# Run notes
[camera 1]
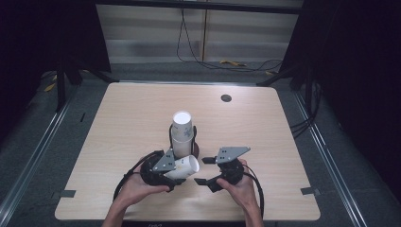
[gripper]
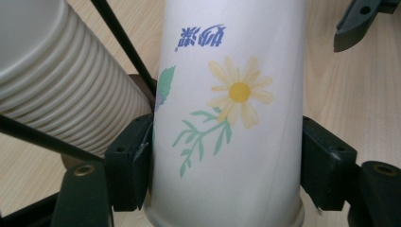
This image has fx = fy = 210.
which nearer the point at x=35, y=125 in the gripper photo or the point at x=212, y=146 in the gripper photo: The point at x=212, y=146 in the gripper photo.
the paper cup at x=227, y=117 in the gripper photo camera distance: 55 mm.
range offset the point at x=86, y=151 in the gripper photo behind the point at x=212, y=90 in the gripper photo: 65 mm.
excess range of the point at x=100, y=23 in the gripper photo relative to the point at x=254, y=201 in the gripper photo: 224 mm.
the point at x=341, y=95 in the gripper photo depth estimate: 169 mm.
